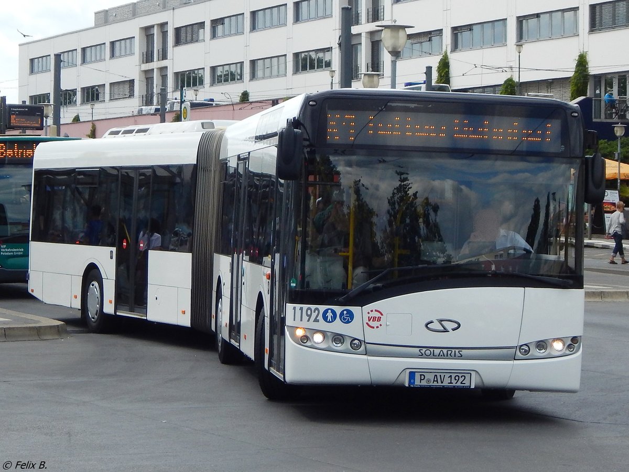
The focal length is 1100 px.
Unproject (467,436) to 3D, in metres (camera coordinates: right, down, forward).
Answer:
(1.16, 1.52, 8.37)

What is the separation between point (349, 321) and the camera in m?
8.74

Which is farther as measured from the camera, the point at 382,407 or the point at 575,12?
the point at 575,12

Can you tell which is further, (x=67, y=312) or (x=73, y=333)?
(x=67, y=312)

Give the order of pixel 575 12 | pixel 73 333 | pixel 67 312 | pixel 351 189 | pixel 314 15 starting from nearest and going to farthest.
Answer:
1. pixel 351 189
2. pixel 73 333
3. pixel 67 312
4. pixel 575 12
5. pixel 314 15

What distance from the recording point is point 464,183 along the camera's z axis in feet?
29.3

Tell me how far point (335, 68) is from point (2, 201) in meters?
50.3

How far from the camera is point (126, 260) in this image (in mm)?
15125

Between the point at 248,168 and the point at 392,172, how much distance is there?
109 inches

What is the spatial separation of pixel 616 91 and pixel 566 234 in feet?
165

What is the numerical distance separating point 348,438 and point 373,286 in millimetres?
1274

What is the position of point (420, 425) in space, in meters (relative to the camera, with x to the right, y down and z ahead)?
(0.85, 1.52, 8.84)

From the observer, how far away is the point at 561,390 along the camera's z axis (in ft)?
29.3

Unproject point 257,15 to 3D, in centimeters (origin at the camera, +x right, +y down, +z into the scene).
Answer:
(-398, -1542, 7712)

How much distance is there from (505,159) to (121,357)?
6.02 meters

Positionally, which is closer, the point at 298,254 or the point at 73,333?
the point at 298,254

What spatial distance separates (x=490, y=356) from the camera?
886 cm

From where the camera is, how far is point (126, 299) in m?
15.1

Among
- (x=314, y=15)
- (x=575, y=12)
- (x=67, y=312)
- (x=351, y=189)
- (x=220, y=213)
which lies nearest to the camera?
(x=351, y=189)

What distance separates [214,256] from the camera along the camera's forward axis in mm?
13414

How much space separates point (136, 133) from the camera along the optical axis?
17.9m

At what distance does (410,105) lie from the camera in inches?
355

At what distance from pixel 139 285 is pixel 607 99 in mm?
40089
